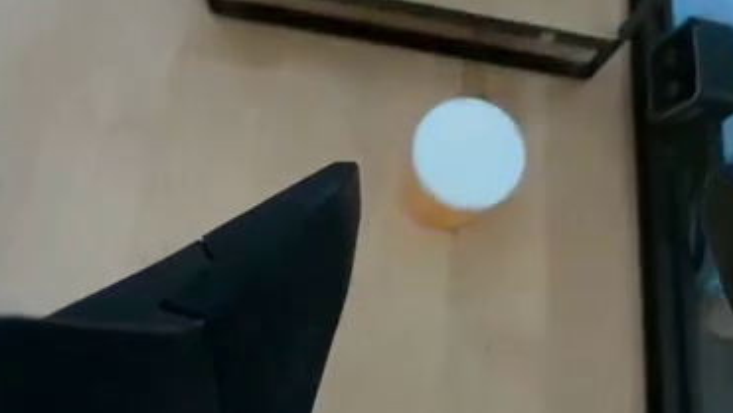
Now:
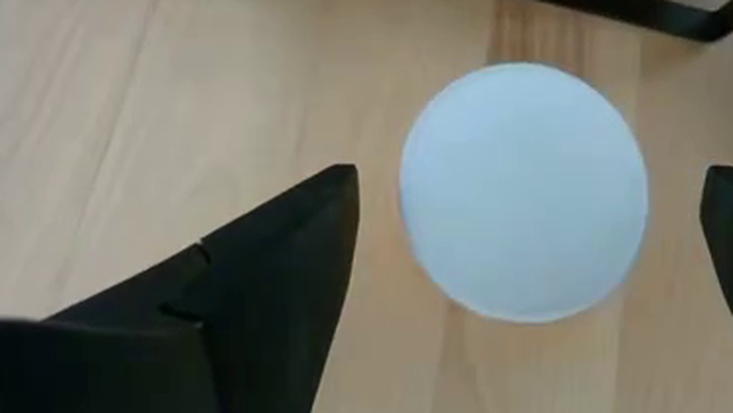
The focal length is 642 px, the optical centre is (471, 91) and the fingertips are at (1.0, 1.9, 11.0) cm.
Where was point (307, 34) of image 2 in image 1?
[358, 90]
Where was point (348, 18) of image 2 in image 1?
[381, 80]
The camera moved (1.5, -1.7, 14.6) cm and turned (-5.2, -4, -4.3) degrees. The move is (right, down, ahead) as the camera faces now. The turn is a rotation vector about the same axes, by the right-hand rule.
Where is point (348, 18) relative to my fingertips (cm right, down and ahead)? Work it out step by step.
Same point in image 1: (381, 80)
Lens distortion: small
Corrected for the turn = (381, 80) rotated by (5.2, 4, 4.3) degrees = (429, 17)
Shift in x = 429 − 348 = 81 px
Pixels from centre = 429 − 471 = -42 px
Depth = (focal length × move right − pixels from centre × move ahead) / shift = (642 × 1.5 − (-42) × 14.6) / 81 = (963 − (-613.2)) / 81 = 1576.2 / 81 = 19.5 cm
Right of the camera = (x − centre x) × depth / focal length = (348 − 471) × 19.5 / 642 = -3.7 cm
Down from the camera = (y − centre y) × depth / focal length = (18 − 91) × 19.5 / 642 = -2.2 cm
Offset = (right, down, depth) − fingertips = (-3.7, -2.2, 19.5) − (1.0, 1.9, 11.0) = (-4.7, -4.1, 8.5) cm
Is that point where the fingertips would close? no
